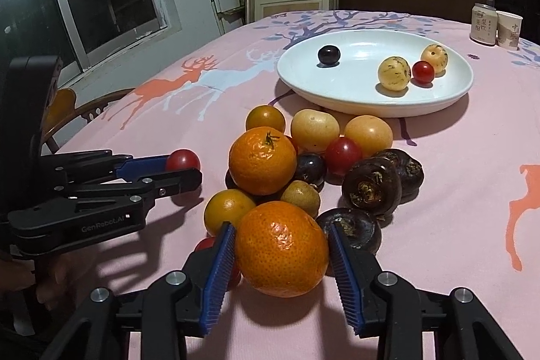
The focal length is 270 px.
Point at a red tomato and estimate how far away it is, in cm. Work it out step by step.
Location: (342, 152)
Edges: (327, 168), (355, 142)
Size in the image = √((355 − 327)² + (168 − 142)²) = 38 px
Real size ≈ 3.0 cm
Distance from the camera = focal length × real size ÷ size in the image = 270 × 3.0 ÷ 38 = 21.3 cm
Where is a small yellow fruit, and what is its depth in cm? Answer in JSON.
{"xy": [394, 73], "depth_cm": 26.0}
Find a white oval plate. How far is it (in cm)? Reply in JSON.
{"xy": [349, 86], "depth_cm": 30.9}
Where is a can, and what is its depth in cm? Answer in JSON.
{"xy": [485, 18], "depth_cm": 38.4}
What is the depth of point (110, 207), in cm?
12.0
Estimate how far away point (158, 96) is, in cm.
38.9
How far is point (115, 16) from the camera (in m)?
1.062
